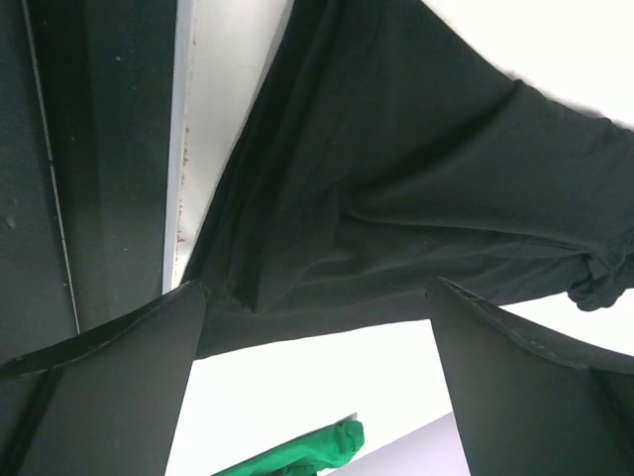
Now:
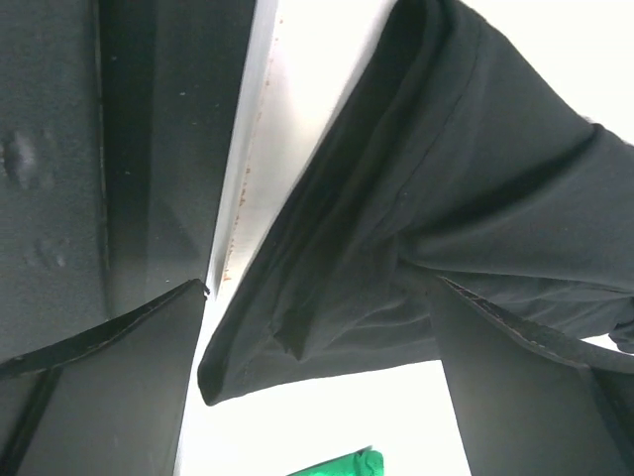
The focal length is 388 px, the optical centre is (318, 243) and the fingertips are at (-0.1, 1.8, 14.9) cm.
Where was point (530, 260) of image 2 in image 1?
[473, 213]
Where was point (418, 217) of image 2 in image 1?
[356, 169]
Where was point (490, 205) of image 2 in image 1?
[425, 158]
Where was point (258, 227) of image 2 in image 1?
[205, 186]
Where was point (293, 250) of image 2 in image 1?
[238, 206]
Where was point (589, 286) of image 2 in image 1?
[537, 241]
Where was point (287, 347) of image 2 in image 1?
[244, 303]
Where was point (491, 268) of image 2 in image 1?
[435, 220]
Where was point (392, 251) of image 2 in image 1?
[332, 202]
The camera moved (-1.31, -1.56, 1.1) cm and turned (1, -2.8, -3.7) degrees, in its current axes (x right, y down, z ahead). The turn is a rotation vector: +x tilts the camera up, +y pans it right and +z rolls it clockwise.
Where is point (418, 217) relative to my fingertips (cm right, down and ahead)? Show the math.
Match in image 1: (356, 169)
Lens distortion: small
Corrected for the turn = (356, 169) rotated by (-1, 2.8, 3.7) degrees = (380, 179)
Shift in x = 380 - 418 = -38 px
Pixels from centre = 380 - 318 = 62 px
Depth = (focal length * move right - pixels from centre * move ahead) / shift = (388 * (-1.31) - 62 * 1.1) / (-38) = (-508.28 - 68.2) / (-38) = -576.48 / (-38) = 15.2 cm
Right of the camera = (x - centre x) * depth / focal length = (418 - 318) * 15.2 / 388 = 3.9 cm
Down from the camera = (y - centre y) * depth / focal length = (217 - 243) * 15.2 / 388 = -1.0 cm
Offset = (right, down, depth) - fingertips = (3.9, -1.0, 15.2) - (-0.1, 1.8, 14.9) = (4.0, -2.8, 0.3) cm
Between the fingers? no
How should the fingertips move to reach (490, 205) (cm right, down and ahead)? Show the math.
Match in image 1: (425, 158)
Lens distortion: small
Corrected for the turn = (425, 158) rotated by (-1, 2.8, 3.7) degrees = (450, 172)
Shift in x = 450 - 490 = -40 px
Pixels from centre = 450 - 318 = 132 px
Depth = (focal length * move right - pixels from centre * move ahead) / shift = (388 * (-1.31) - 132 * 1.1) / (-40) = (-508.28 - 145.2) / (-40) = -653.48 / (-40) = 16.3 cm
Right of the camera = (x - centre x) * depth / focal length = (490 - 318) * 16.3 / 388 = 7.2 cm
Down from the camera = (y - centre y) * depth / focal length = (205 - 243) * 16.3 / 388 = -1.6 cm
Offset = (right, down, depth) - fingertips = (7.2, -1.6, 16.3) - (-0.1, 1.8, 14.9) = (7.3, -3.4, 1.4) cm
Between the fingers? no
